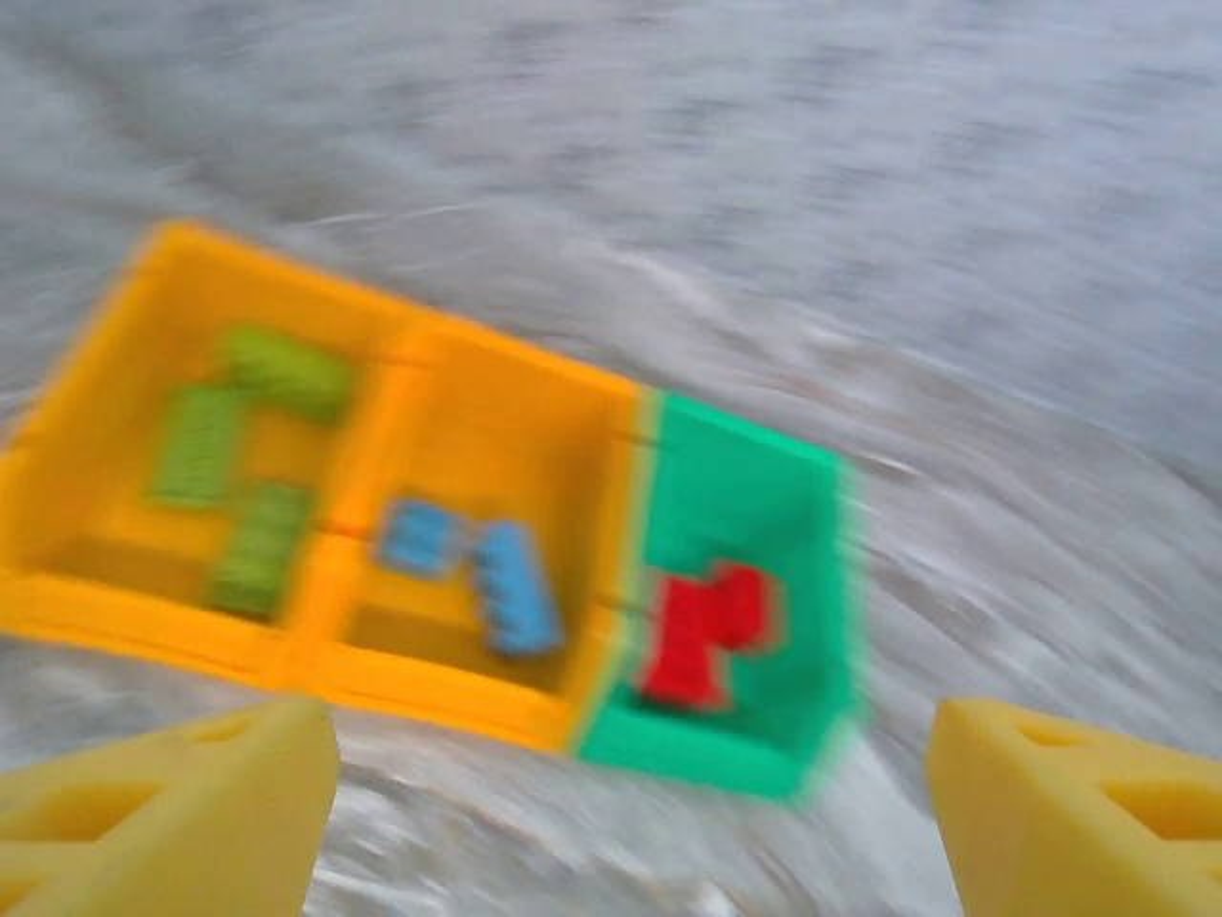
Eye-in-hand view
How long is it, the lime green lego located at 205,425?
59 millimetres
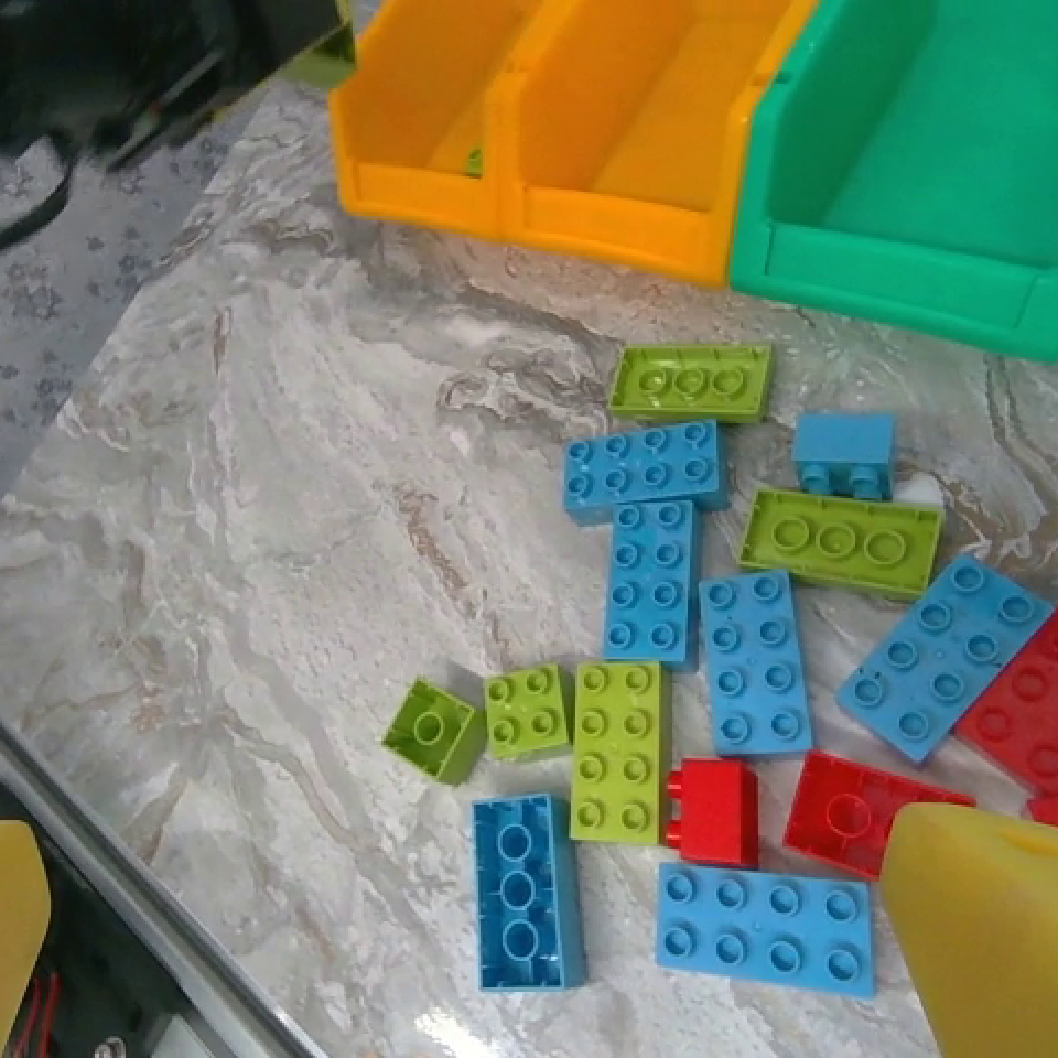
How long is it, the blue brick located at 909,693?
63 millimetres
